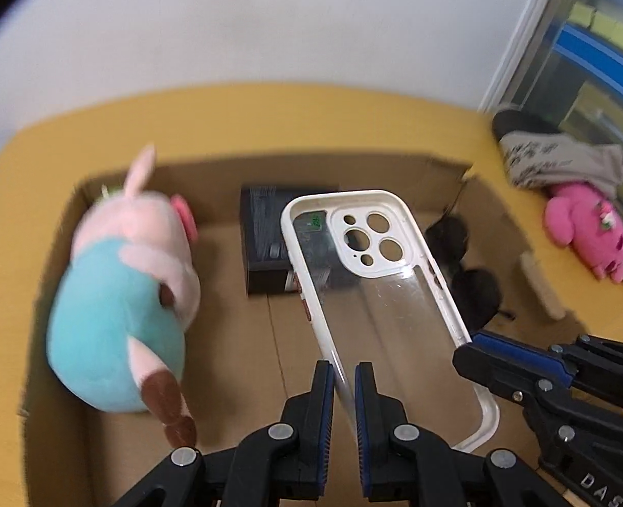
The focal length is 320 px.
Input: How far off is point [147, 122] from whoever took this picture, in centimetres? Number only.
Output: 44.9
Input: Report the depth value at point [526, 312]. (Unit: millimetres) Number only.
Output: 266
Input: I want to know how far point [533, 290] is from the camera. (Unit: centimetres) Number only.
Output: 25.7
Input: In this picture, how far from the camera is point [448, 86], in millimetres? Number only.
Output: 717
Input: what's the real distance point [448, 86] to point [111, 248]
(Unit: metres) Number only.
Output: 0.870
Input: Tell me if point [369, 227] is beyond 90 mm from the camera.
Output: Yes
